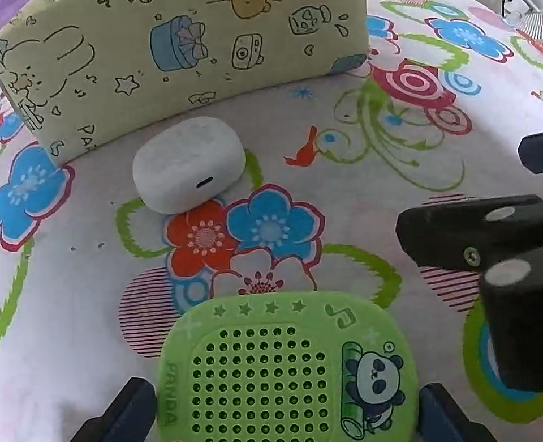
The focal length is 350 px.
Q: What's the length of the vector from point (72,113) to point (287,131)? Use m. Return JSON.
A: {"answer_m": 0.119}
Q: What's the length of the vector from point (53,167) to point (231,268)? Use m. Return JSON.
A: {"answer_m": 0.149}
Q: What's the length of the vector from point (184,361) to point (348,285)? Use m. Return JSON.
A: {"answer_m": 0.068}
